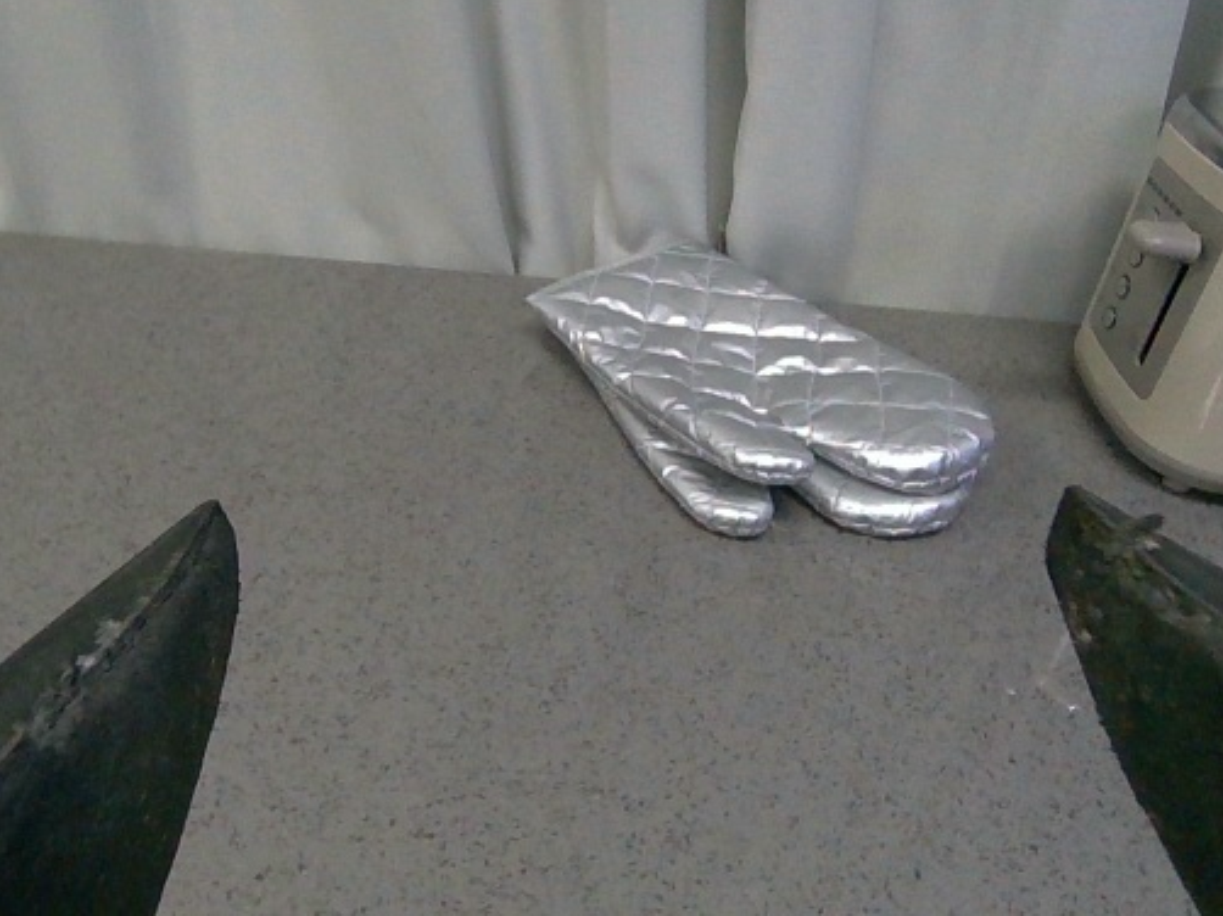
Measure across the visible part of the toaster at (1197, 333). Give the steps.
Physical size ≈ 21.5 cm
Edges: (1197, 93), (1197, 488)
Size in the image = 488 - 93 = 395 px
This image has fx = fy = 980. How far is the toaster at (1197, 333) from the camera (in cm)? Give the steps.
Distance from the camera = focal length * physical size / size in the image = 980 * 21.5 / 395 = 53.3 cm
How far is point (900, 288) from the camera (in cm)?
69.6
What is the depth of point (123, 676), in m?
0.07
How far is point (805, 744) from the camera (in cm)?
40.0
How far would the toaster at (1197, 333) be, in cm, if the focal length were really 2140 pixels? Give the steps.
Distance from the camera = focal length * physical size / size in the image = 2140 * 21.5 / 395 = 116.5 cm
